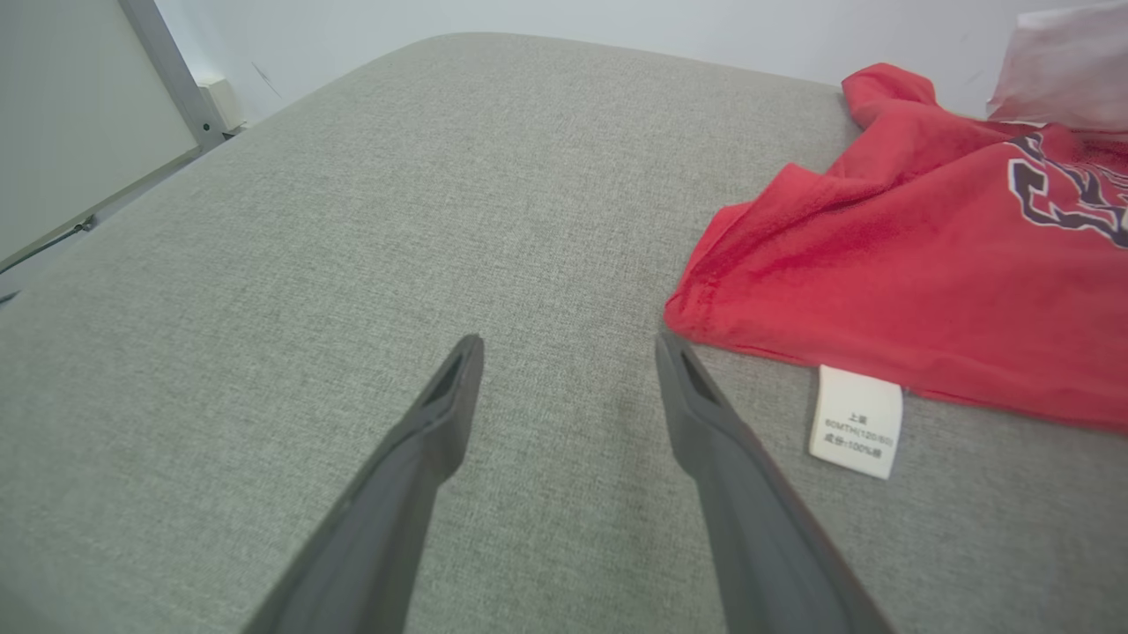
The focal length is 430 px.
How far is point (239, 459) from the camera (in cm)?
13.9
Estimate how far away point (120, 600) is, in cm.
12.1
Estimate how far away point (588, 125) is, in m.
0.255
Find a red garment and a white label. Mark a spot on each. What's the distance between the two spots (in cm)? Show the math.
Red garment: pixel (918, 269), depth ≈ 16.4 cm
White label: pixel (856, 432), depth ≈ 14.1 cm
Offset across the image ≈ 7.2 cm
Depth offset = 16.4 - 14.1 = 2.3 cm
Total distance = sqrt(offset across the image^2 + depth offset^2) = sqrt(7.2^2 + 2.3^2) = 7.6 cm
